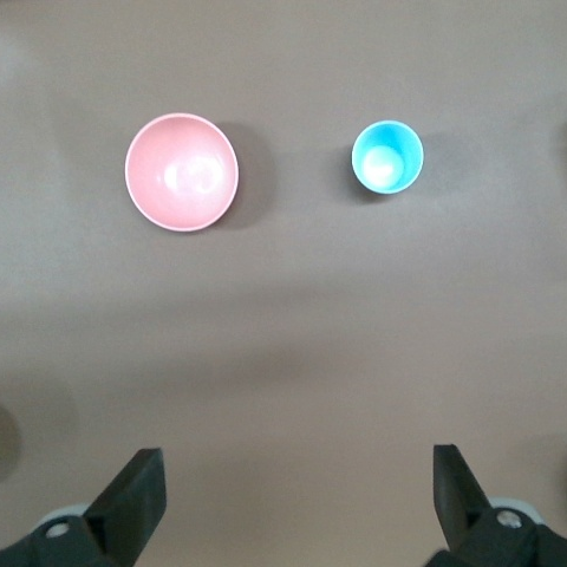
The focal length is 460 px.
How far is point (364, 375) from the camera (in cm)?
60.3
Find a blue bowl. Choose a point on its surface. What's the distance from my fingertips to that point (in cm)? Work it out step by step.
Where the fingertips would meet: at (301, 451), depth ≈ 16.4 cm
Blue bowl: at (388, 152), depth ≈ 55.6 cm
Ahead = object depth − fingertip depth = 55.6 − 16.4 = 39.2 cm
Right of the fingertips ≈ 8.0 cm
Down from the fingertips ≈ -22.1 cm
Straight-line distance = √(ahead² + right² + down²) = √(39.2² + 8.0² + (-22.1)²) = 45.7 cm
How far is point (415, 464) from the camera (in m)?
0.615
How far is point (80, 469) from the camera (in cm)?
64.6
